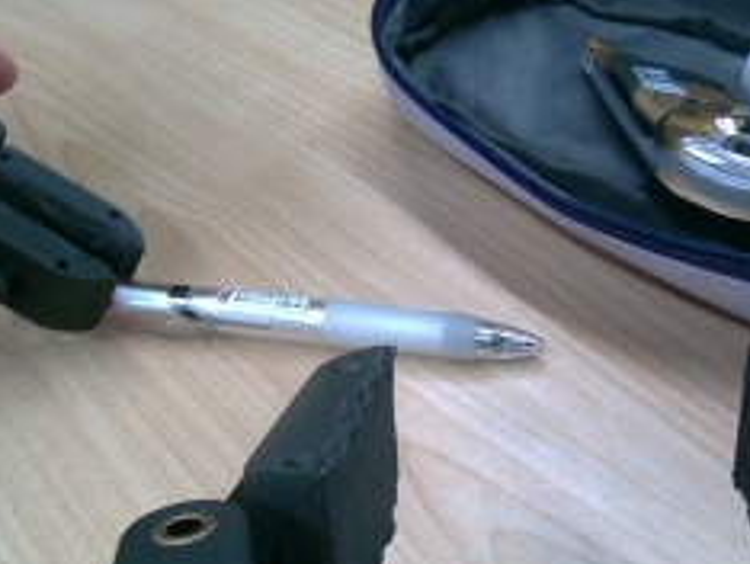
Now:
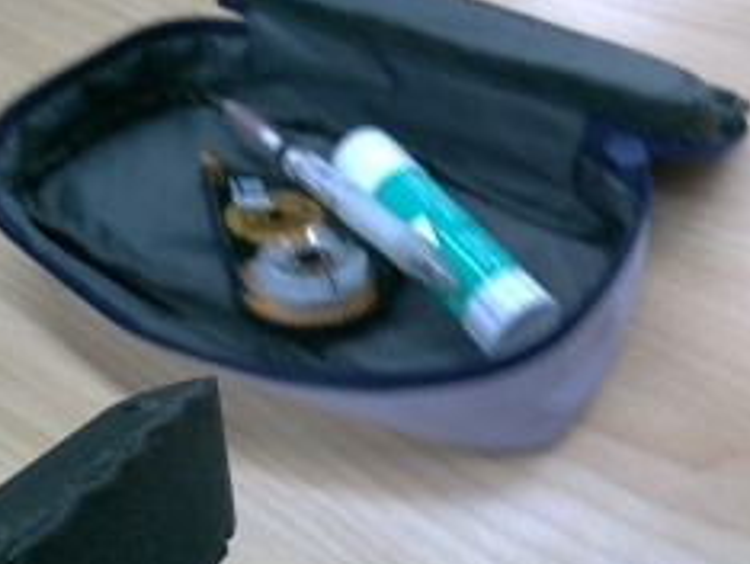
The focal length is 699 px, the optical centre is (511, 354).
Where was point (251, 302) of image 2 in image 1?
[674, 187]
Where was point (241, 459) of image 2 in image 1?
[652, 378]
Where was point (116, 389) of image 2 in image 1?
[492, 281]
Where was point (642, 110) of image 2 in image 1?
out of view
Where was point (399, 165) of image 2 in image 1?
out of view
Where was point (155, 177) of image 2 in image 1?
[524, 67]
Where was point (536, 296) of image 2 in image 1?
out of view
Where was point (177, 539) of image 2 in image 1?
on the gripper
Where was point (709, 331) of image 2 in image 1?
out of view
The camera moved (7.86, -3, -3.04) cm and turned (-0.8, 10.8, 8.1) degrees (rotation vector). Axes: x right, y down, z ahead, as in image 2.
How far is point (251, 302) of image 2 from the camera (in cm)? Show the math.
Match in image 1: (674, 187)
Lens distortion: small
Without the rotation = (674, 187) rotated by (0.8, -10.8, -8.1) degrees = (515, 169)
Parallax in x = 515 - 251 = 264 px
Pixels from centre = 515 - 511 = 4 px
Depth = (focal length * move right - pixels from centre * move ahead) / parallax = (699 * 7.86 - 4 * (-3.04)) / 264 = (5494.14 - (-12.16)) / 264 = 5506.3 / 264 = 20.9 cm
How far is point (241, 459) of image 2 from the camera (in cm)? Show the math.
Match in image 1: (652, 378)
Lens distortion: small
Without the rotation = (652, 378) rotated by (0.8, -10.8, -8.1) degrees = (520, 357)
Parallax in x = 520 - 241 = 279 px
Pixels from centre = 520 - 511 = 9 px
Depth = (focal length * move right - pixels from centre * move ahead) / parallax = (699 * 7.86 - 9 * (-3.04)) / 279 = (5494.14 - (-27.36)) / 279 = 5521.5 / 279 = 19.8 cm
